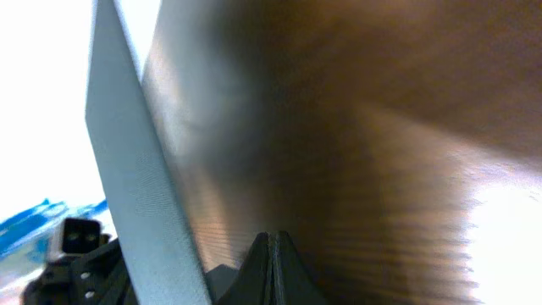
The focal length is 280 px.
The point at 291,223 is how far from the camera? [centimeters] Roughly is fine. Just the number.
Answer:
18
is the point at 399,186 behind the point at 290,47 depth-wise
Answer:
no
How far would I have to move to get from the point at 291,223 to the point at 293,31 in a straight line? [centimeters] Roughly is fine. Just the number.
Answer:
12
How much distance separates the camera from the point at 209,109? [centimeters] Roughly is fine. Just the number.
Answer:
23
whats closer to the camera the point at 381,129 or the point at 293,31
Answer:
point at 381,129
The point at 107,268 — depth? [centimeters] Roughly is fine. Just the number.
Answer:
27
